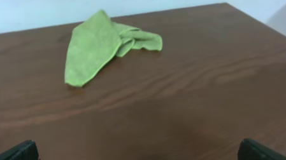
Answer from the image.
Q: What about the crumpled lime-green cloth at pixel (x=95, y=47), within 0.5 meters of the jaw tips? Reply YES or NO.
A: YES
